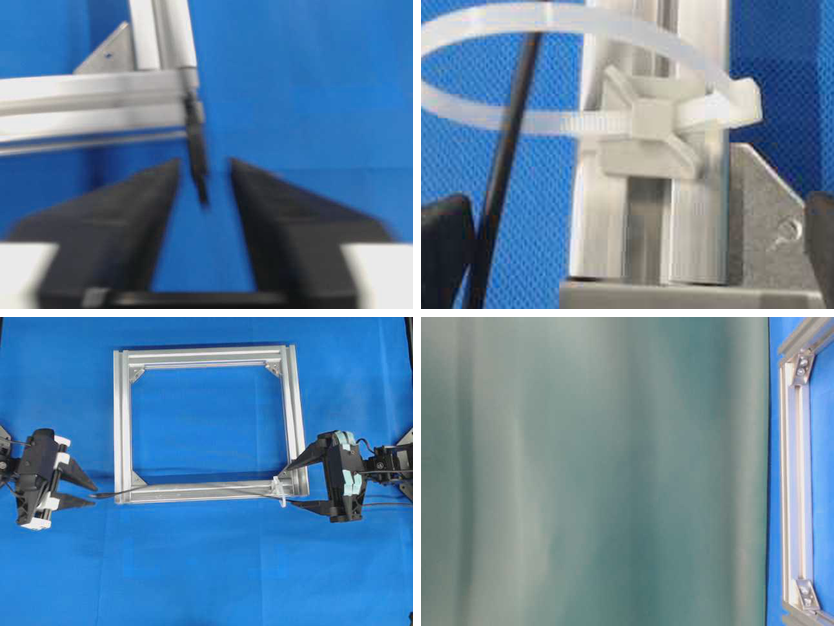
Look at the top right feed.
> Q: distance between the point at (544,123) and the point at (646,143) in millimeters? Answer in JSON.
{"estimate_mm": 19}
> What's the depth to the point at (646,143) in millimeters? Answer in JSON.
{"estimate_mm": 182}
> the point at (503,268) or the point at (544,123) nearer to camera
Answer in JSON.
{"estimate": "point at (544,123)"}
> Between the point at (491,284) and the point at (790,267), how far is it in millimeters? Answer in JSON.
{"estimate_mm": 65}
